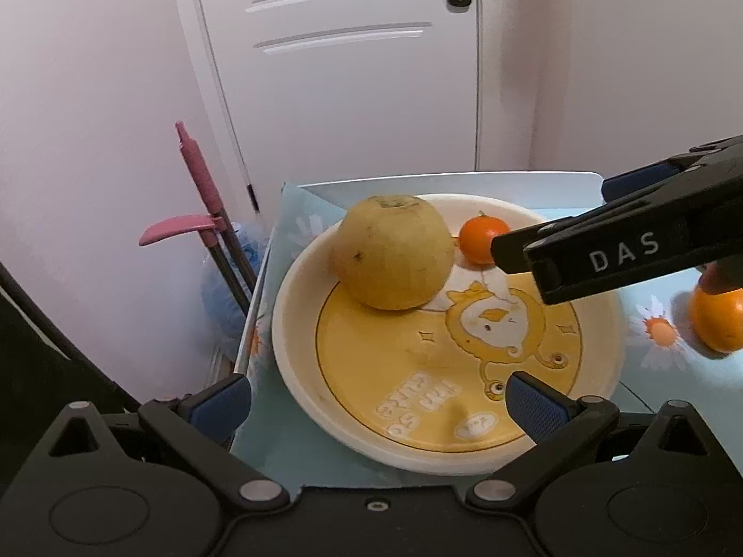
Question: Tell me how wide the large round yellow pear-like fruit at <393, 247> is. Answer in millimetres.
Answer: 72 millimetres.

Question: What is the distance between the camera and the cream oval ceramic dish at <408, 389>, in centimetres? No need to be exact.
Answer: 21 centimetres.

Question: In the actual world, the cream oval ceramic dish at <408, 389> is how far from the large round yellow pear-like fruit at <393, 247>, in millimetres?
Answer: 77 millimetres.

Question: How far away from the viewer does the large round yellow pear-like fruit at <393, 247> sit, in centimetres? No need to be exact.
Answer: 21 centimetres.

